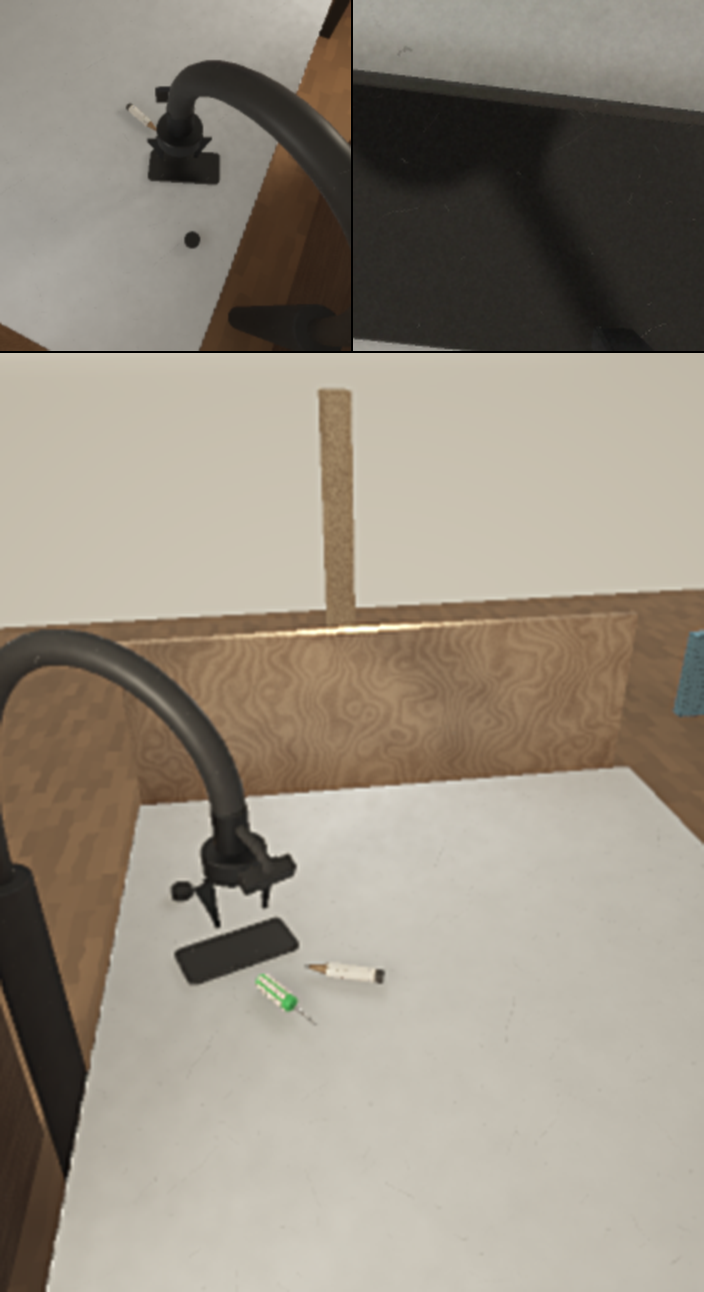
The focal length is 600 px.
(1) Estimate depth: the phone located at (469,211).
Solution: 15.3 cm
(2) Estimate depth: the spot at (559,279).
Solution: 16.5 cm
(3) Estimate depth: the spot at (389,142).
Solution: 14.4 cm
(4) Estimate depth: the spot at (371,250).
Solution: 15.2 cm
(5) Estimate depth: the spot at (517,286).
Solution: 16.4 cm
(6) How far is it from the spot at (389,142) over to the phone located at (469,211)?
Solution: 2.7 cm
